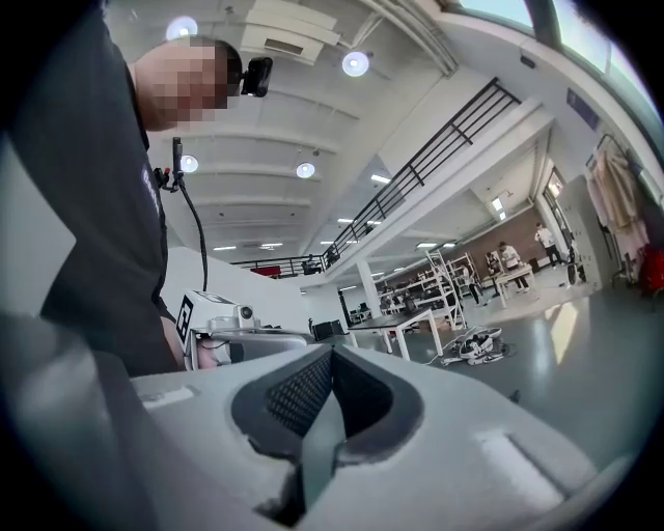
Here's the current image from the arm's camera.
Q1. how far away is the surface at 238,133 from the camera in this shot
Report lengths in cm. No need to be exact.
A1. approx. 327 cm

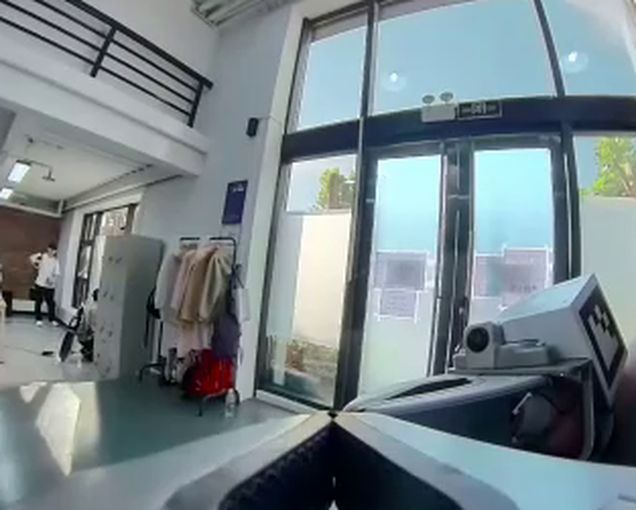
Q2. how far away is the surface at 413,372 from the camera in this shot
Report lengths in cm. No need to be exact.
A2. approx. 219 cm

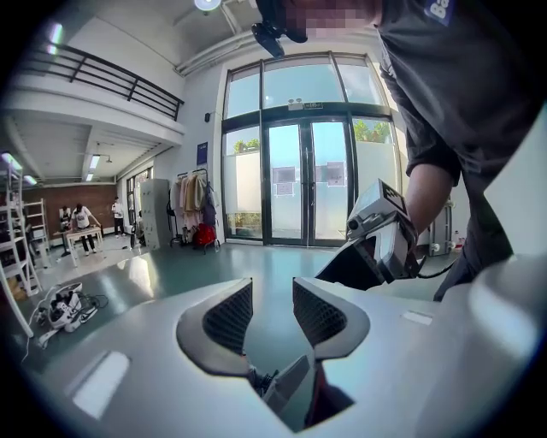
Q3. how far away is the surface at 185,141 from the camera in this shot
Report lengths in cm. No need to be exact.
A3. approx. 241 cm

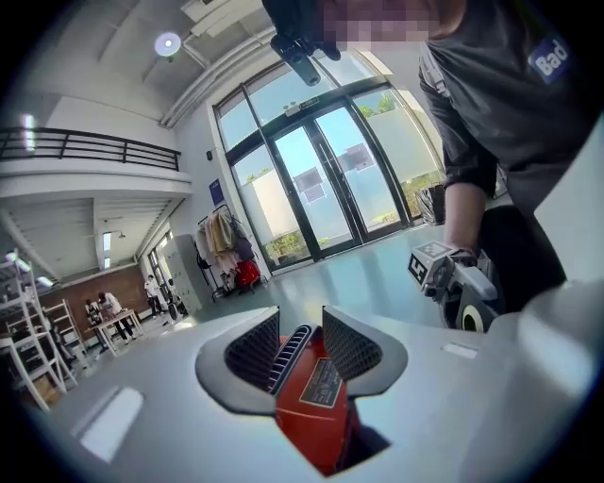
Q4. how far away is the surface at 311,267 from the camera in this shot
Report lengths in cm. No need to be exact.
A4. approx. 223 cm

